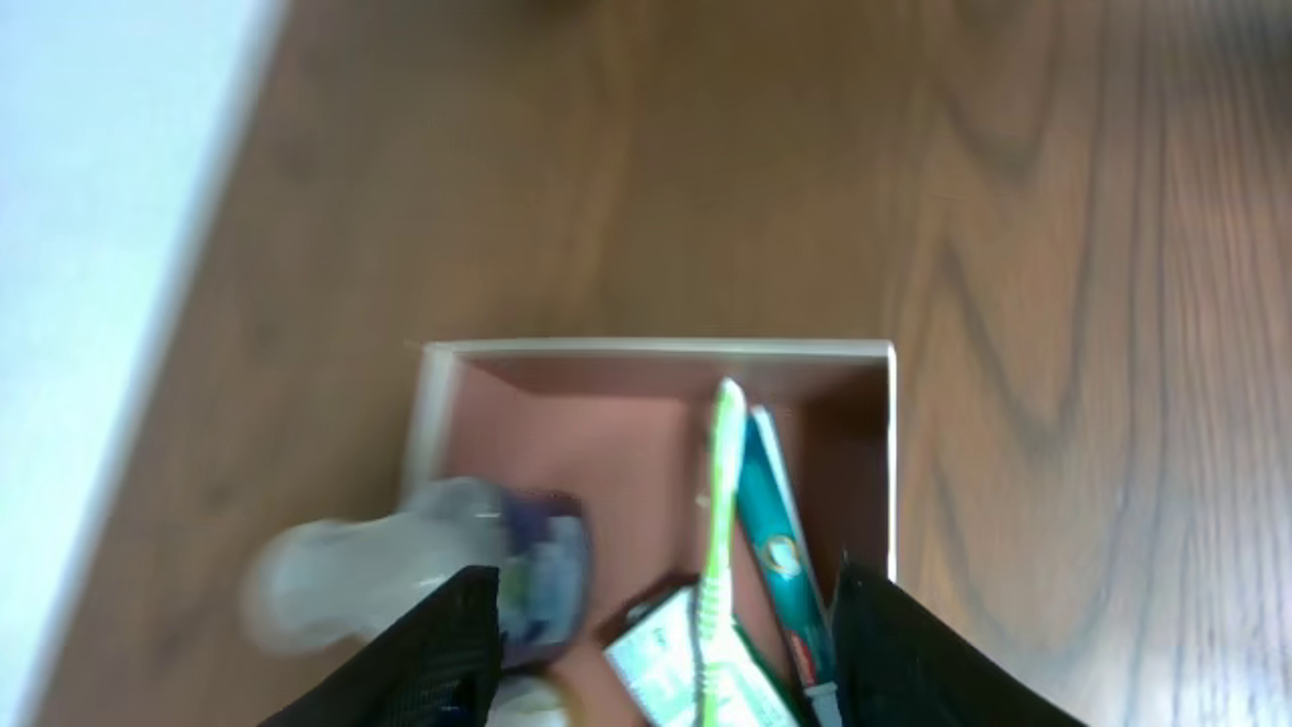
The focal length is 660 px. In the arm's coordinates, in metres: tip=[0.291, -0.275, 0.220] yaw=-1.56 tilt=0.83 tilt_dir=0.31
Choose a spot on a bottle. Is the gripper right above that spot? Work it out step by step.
Bottle: pixel (344, 574)
Spot straight below the gripper: (789, 590)
Offset right in the picture ≈ -0.125 m
Offset up in the picture ≈ 0.003 m
Picture right, in the arm's axes = (cos(yaw), sin(yaw)) = (cos(-1.56), sin(-1.56)) = (0.011, -1.000)
Picture up, in the arm's axes = (-sin(yaw), cos(yaw)) = (1.000, 0.011)
Move = offset right × picture right + offset up × picture up = -0.125 × (0.011, -1.000) + 0.003 × (1.000, 0.011) = (0.002, 0.125) m
Target = tip + move = (0.291, -0.275) + (0.002, 0.125) = (0.293, -0.150) m
Length of the move = √(0.002² + 0.125²) = 0.125 m
Lined up (within 0.02 m)? 0.125 ≥ 0.02, so no
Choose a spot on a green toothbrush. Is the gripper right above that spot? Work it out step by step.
Green toothbrush: pixel (715, 606)
Spot straight below the gripper: (789, 590)
Offset right in the picture ≈ -0.030 m
Offset up in the picture ≈ -0.008 m
Picture right, in the arm's axes = (cos(yaw), sin(yaw)) = (cos(-1.56), sin(-1.56)) = (0.011, -1.000)
Picture up, in the arm's axes = (-sin(yaw), cos(yaw)) = (1.000, 0.011)
Move = offset right × picture right + offset up × picture up = -0.030 × (0.011, -1.000) + (-0.008) × (1.000, 0.011) = (-0.008, 0.030) m
Target = tip + move = (0.291, -0.275) + (-0.008, 0.030) = (0.283, -0.245) m
Length of the move = √((-0.008)² + 0.030²) = 0.031 m
Lined up (within 0.02 m)? 0.031 ≥ 0.02, so no
